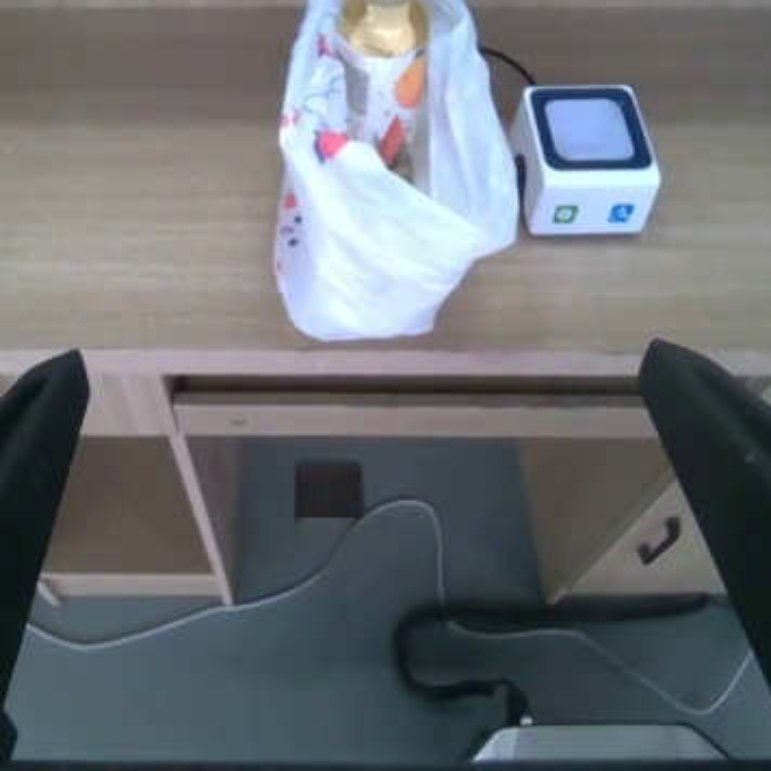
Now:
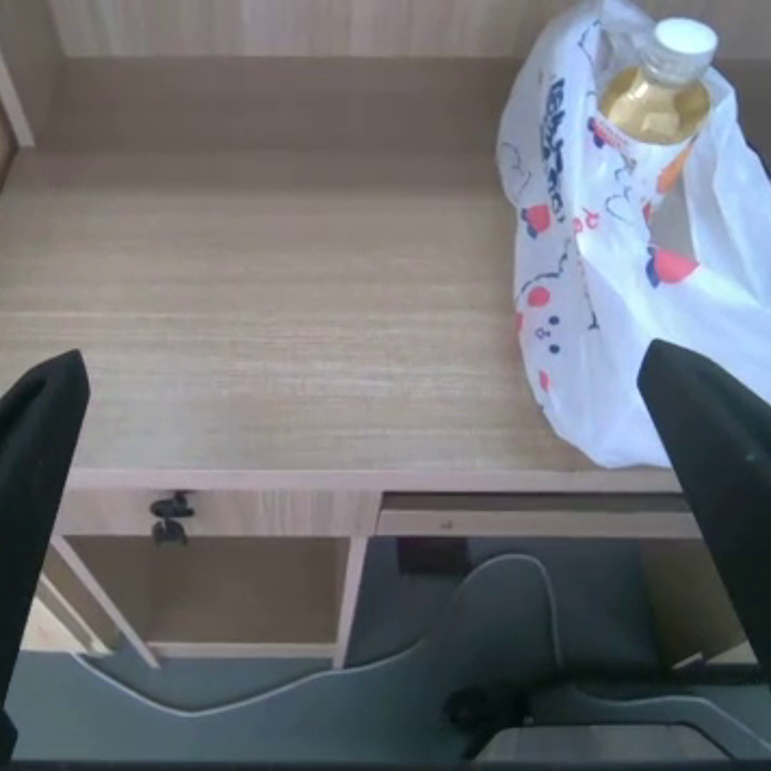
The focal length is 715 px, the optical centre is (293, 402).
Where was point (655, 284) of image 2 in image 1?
[322, 161]
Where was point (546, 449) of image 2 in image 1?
[289, 333]
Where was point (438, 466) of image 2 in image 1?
[188, 346]
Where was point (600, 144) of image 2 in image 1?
[321, 54]
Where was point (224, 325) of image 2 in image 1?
[22, 234]
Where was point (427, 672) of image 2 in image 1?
[314, 608]
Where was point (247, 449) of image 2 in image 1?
[20, 333]
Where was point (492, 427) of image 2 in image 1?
[244, 315]
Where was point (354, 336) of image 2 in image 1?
[137, 242]
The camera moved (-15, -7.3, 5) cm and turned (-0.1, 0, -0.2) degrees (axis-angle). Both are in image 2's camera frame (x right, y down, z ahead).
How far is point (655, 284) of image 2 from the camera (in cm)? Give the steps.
Same point in image 1: (322, 161)
Lens distortion: small
Corrected for the turn = (322, 161) rotated by (0.1, 0, 0.2) degrees = (323, 160)
Disparity in x = 323 − 655 = -332 px
Pixels from centre = 323 − 293 = 30 px
Depth = (focal length × move right − pixels from centre × move ahead) / disparity = (715 × (-15) − 30 × 5) / (-332) = (-10725 − 150) / (-332) = -10875 / (-332) = 32.8 cm
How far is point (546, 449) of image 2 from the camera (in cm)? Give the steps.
Same point in image 1: (289, 333)
Lens distortion: small
Corrected for the turn = (289, 333) rotated by (0.1, 0, 0.2) degrees = (289, 332)
Disparity in x = 289 − 546 = -257 px
Pixels from centre = 289 − 293 = -4 px
Depth = (focal length × move right − pixels from centre × move ahead) / disparity = (715 × (-15) − (-4) × 5) / (-257) = (-10725 − (-20)) / (-257) = -10705 / (-257) = 41.7 cm
